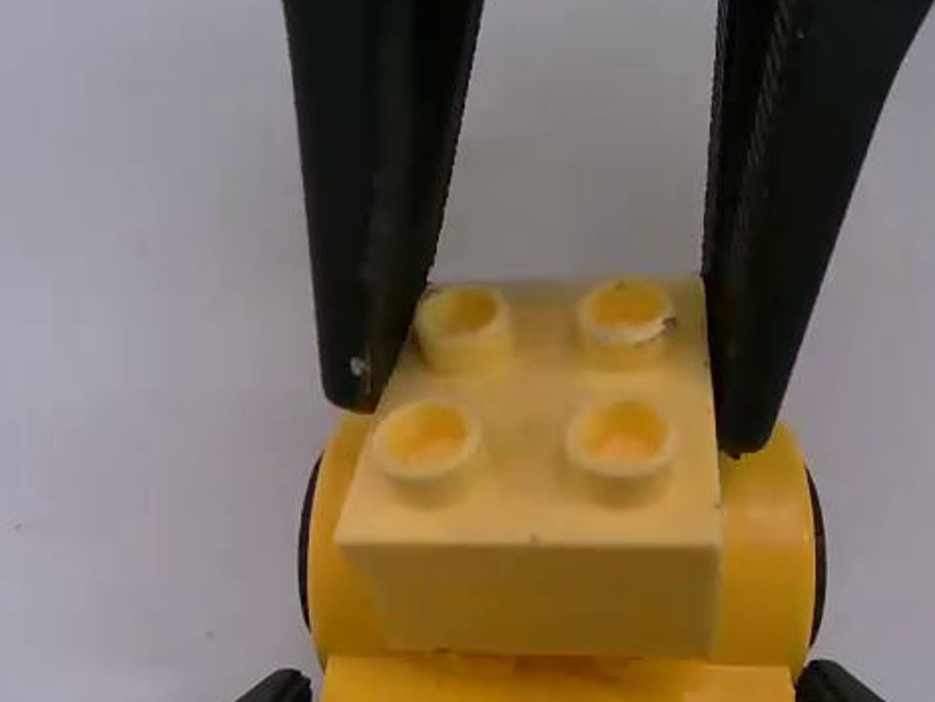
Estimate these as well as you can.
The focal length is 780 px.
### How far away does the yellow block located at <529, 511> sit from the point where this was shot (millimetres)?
Roughly 66 mm.

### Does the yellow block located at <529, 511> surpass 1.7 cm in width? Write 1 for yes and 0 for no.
1

